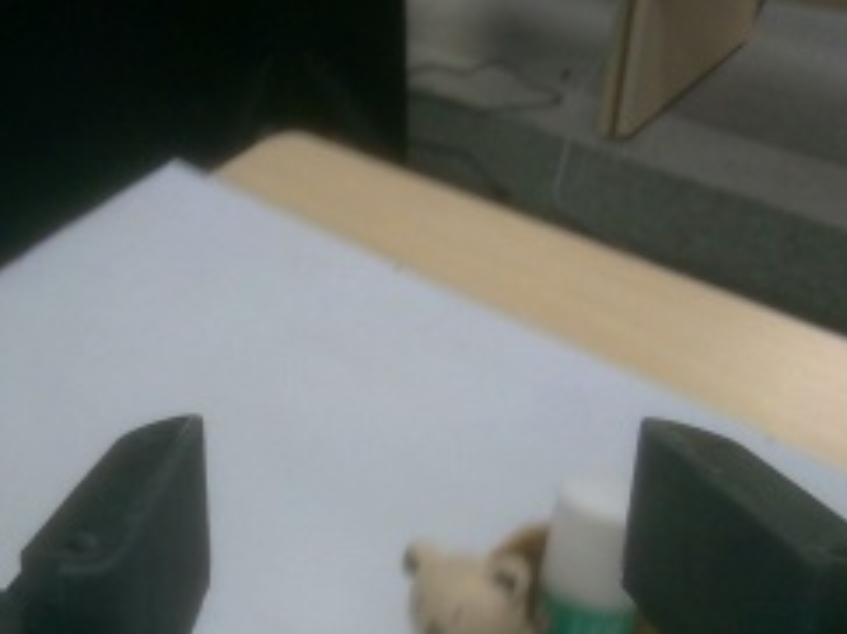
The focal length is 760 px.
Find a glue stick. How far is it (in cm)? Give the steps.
Pixel: (582, 600)
Opposite edges: (542, 622), (630, 627)
Size in pixels = sqrt((630 - 542)^2 + (627 - 622)^2) = 88 px
Real size ≈ 2.1 cm
Depth = focal length * real size / size in pixels = 760 * 2.1 / 88 = 18.1 cm
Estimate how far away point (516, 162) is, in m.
1.675
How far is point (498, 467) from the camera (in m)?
0.319
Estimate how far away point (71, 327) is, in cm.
41.0
